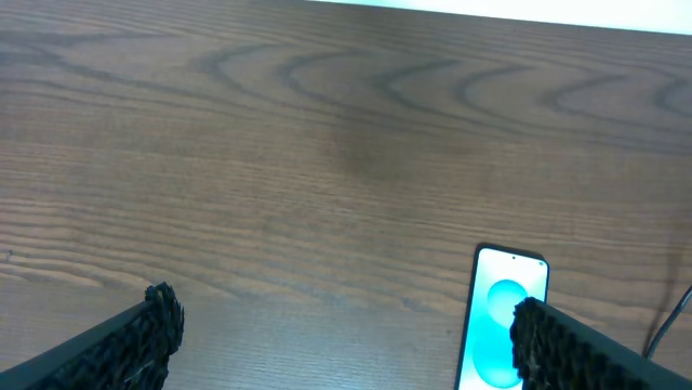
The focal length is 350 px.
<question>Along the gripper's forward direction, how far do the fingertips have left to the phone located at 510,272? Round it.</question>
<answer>21 centimeters</answer>
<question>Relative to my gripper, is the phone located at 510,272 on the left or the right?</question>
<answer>right</answer>
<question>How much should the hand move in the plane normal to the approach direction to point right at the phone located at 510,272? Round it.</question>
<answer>right 16 centimeters; down 15 centimeters</answer>
